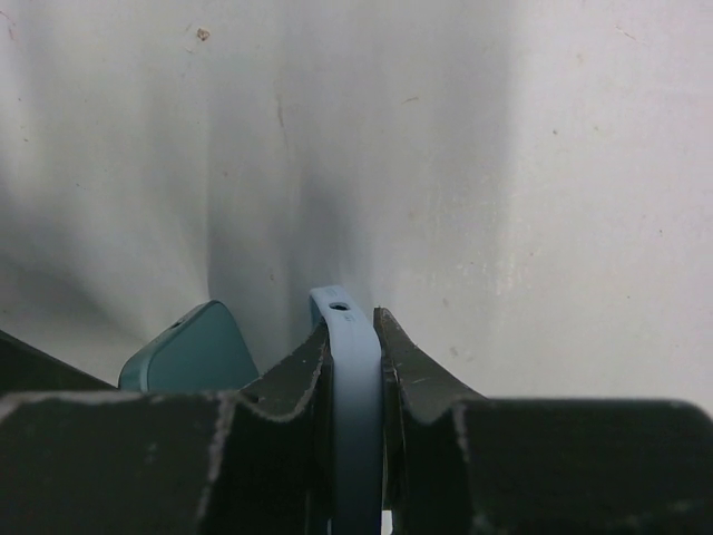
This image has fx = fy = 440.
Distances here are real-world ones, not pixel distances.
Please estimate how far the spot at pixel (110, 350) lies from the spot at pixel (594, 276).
0.191 meters.
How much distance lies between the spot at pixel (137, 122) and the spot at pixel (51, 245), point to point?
0.058 meters.
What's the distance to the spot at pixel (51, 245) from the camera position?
0.163 meters.
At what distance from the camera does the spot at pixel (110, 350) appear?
0.172 meters.
